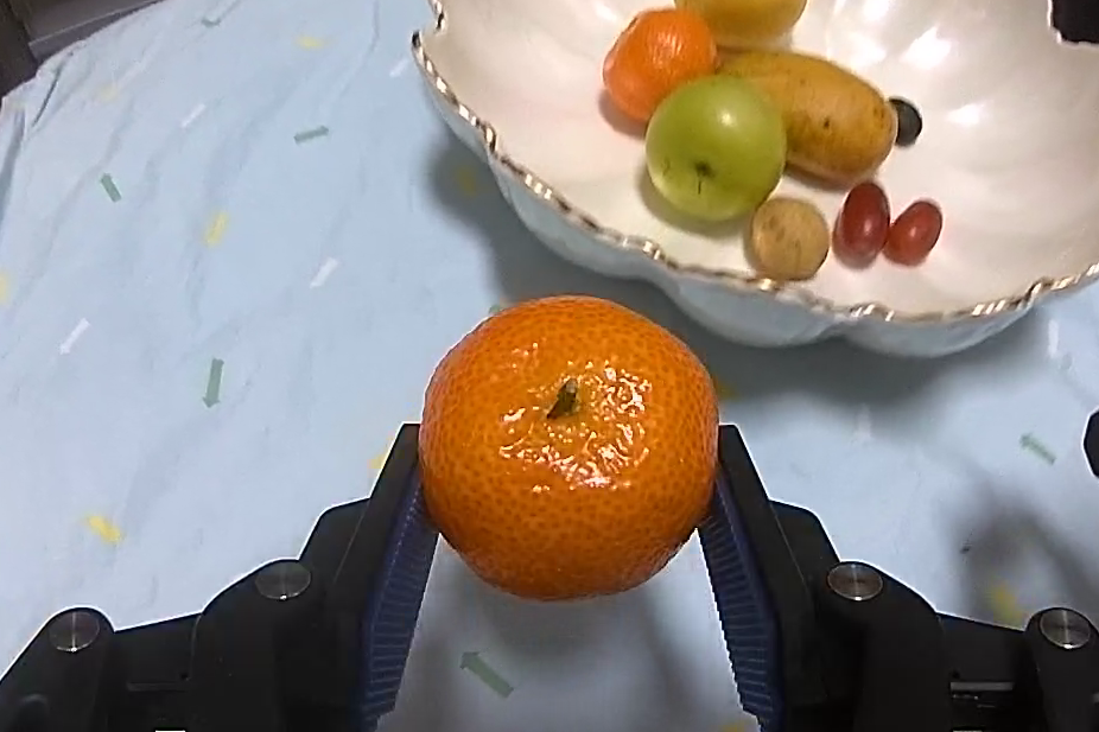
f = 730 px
In the frame, which way do you look from the orange located at column 572, row 425 to find the white bowl located at column 1027, row 163: down or up? up
Is the orange located at column 572, row 425 to the left or right of the white bowl located at column 1027, row 163 in the image? left
To reach where the orange located at column 572, row 425 sits, must the white bowl located at column 1027, row 163 move closer to the camera or farther from the camera? closer
From what you can see, is the orange located at column 572, row 425 too wide to fit between fingers opened to 100 mm? no
